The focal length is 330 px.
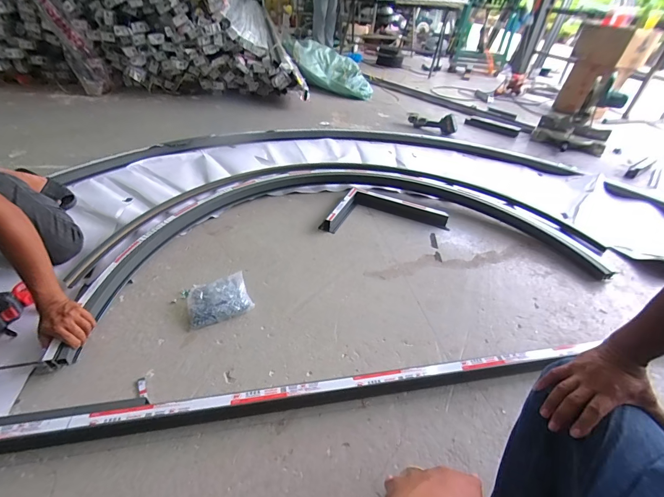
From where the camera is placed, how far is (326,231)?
1378 millimetres

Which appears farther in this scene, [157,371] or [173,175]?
[173,175]

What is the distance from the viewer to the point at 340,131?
2.227m

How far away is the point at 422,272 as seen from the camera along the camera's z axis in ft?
4.011

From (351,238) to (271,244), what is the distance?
0.330 m

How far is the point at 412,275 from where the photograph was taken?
1203 mm

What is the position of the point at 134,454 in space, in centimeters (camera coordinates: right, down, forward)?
(-41.2, 43.1, 69.2)

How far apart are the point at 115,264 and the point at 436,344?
1.006 m

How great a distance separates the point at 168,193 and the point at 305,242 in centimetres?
69.9

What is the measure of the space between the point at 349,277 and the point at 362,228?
1.056ft

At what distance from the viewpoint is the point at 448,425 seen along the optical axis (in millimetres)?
788

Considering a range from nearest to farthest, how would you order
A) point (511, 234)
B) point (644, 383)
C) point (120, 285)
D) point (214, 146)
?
point (644, 383) → point (120, 285) → point (511, 234) → point (214, 146)

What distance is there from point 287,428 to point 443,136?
7.137 feet

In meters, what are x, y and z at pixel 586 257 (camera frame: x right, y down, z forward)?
(1.046, 0.035, 1.363)

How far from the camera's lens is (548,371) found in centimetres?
58.7

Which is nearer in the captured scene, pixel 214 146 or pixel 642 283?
pixel 642 283

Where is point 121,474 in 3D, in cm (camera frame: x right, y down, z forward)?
(-42.4, 45.4, 66.6)

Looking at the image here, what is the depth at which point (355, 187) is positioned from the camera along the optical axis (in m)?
1.628

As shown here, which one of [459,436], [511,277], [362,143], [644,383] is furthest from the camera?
[362,143]

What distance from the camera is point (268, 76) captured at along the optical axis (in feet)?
8.524

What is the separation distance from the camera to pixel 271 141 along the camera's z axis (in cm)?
203.1

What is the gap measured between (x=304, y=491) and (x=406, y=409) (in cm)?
29.3
